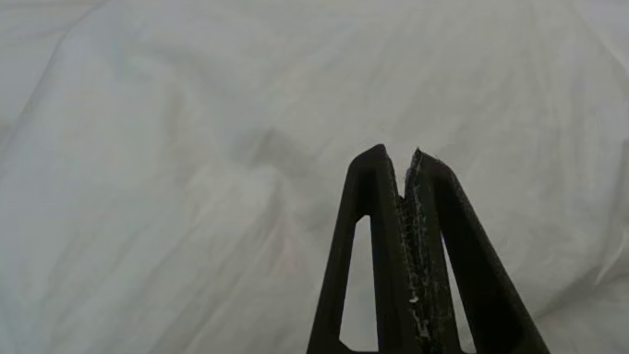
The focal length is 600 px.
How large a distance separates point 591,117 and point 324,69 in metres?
0.122

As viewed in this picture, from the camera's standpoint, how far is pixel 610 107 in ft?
0.864

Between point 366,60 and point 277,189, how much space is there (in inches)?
2.51

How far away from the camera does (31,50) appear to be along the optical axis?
43.6 cm

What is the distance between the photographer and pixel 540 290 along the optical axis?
0.269m

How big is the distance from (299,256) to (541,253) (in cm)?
11.4

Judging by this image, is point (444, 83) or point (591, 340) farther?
point (591, 340)

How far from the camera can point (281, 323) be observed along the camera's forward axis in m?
0.249

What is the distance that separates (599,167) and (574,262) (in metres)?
0.047

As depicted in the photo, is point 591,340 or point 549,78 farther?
point 591,340

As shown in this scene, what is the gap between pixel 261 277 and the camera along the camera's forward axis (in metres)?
0.254

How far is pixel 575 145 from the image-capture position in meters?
0.256

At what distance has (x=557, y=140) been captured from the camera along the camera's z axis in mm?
255

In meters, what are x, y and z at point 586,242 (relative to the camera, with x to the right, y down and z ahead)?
(0.130, 0.031, 0.275)

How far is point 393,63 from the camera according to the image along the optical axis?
24.7 centimetres

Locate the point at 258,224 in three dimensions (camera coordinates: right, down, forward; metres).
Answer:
(-0.022, 0.019, 0.238)

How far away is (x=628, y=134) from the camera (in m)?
0.264

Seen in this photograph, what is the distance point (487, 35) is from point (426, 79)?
3.8cm

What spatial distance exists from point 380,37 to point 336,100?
3.2 centimetres

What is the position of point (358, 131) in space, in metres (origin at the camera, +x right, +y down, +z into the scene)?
(0.018, -0.018, 0.244)
